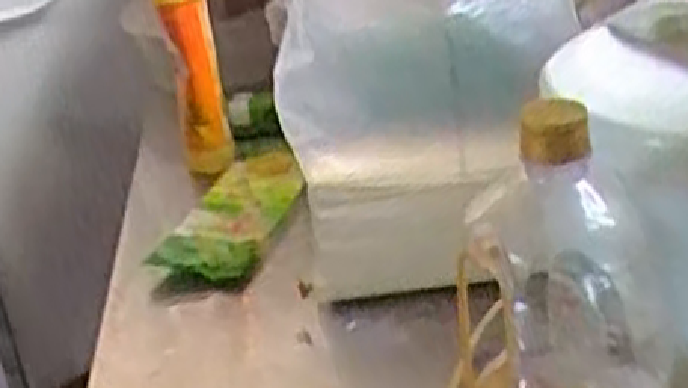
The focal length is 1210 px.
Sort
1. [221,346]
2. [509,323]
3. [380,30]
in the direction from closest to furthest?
[509,323], [380,30], [221,346]

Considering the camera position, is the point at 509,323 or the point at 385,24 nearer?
the point at 509,323

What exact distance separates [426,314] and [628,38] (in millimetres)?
281

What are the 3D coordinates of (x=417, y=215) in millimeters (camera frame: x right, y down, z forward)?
(59, 17, 972)

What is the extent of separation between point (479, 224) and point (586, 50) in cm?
22.3

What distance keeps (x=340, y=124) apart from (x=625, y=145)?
1.310 feet

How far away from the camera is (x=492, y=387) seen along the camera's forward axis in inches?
25.17

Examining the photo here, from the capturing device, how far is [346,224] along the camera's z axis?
95.3cm

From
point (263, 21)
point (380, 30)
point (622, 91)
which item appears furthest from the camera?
point (263, 21)

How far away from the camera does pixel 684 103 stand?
2.549 feet

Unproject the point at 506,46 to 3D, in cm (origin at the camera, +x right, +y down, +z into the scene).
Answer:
(12.5, -11.4, 93.1)

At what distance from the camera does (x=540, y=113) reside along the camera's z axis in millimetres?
573

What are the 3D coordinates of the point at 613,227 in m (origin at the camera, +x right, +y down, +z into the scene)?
(0.137, 0.017, 0.610)

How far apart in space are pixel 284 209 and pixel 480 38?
323 mm

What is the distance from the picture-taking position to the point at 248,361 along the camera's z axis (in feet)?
3.124

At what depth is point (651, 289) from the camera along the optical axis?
2.098 ft

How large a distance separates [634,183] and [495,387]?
0.432 ft

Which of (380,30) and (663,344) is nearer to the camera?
(663,344)

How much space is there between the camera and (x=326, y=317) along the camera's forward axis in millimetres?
993

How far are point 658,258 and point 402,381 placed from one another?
1.102 ft

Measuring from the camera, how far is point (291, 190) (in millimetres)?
1168

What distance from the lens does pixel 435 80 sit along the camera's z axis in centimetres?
93.3

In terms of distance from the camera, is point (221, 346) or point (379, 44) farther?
point (221, 346)
